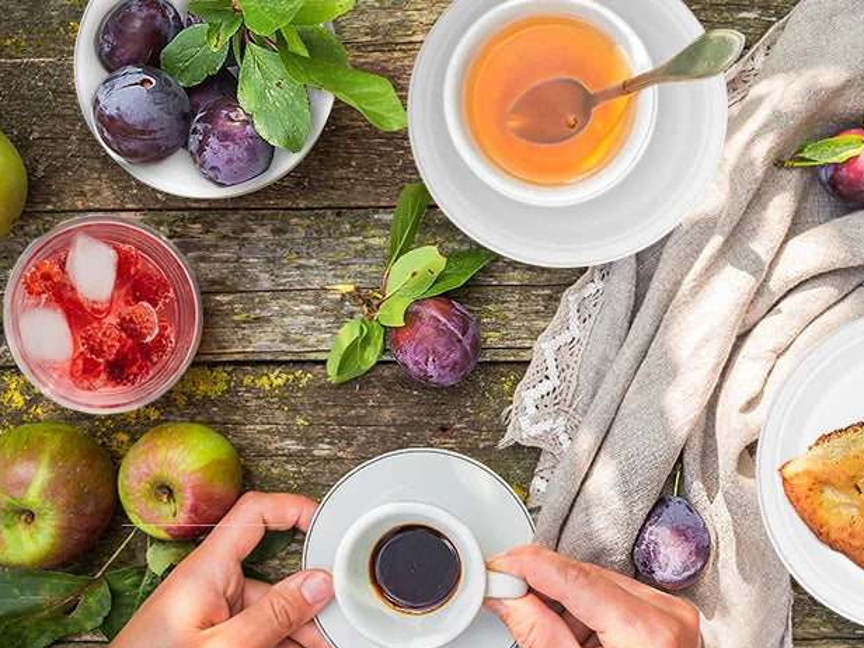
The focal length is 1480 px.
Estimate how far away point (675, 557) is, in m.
0.745
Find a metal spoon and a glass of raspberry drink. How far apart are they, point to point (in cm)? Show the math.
Metal spoon: pixel (578, 105), depth ≈ 68.9 cm
Glass of raspberry drink: pixel (103, 314), depth ≈ 72.9 cm
Gap in the image plane ≈ 25.2 cm
Depth gap = 72.9 - 68.9 = 4.0 cm
Straight-line distance = sqrt(gap in the image plane^2 + depth gap^2) = sqrt(25.2^2 + 4.0^2) = 25.5 cm
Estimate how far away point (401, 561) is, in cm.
72.7
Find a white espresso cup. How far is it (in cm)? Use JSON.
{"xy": [401, 620], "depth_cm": 71.3}
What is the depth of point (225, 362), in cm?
77.8
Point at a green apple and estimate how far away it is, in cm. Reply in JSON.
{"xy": [39, 495], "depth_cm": 73.3}
